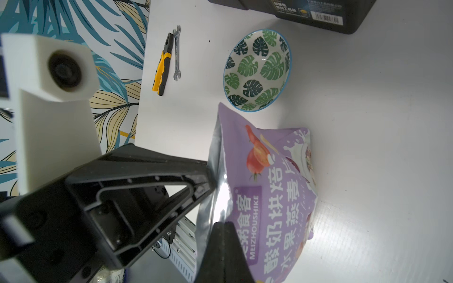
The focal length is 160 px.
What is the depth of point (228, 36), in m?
0.360
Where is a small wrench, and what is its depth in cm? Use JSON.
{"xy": [177, 53], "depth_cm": 47.2}
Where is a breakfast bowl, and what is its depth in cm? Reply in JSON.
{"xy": [257, 71], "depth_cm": 30.5}
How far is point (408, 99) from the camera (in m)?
0.191
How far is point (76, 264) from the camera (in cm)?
9.8
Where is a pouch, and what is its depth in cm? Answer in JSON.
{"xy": [274, 196], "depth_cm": 12.4}
